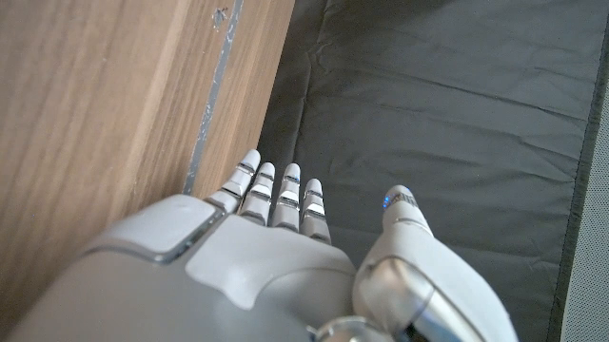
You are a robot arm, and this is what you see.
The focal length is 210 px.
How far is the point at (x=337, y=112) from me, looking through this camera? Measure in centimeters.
51.5
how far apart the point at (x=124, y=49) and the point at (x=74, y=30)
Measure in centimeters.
2.5
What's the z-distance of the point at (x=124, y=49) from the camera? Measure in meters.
0.118
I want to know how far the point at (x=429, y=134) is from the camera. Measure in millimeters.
527
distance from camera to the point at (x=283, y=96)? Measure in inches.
20.2
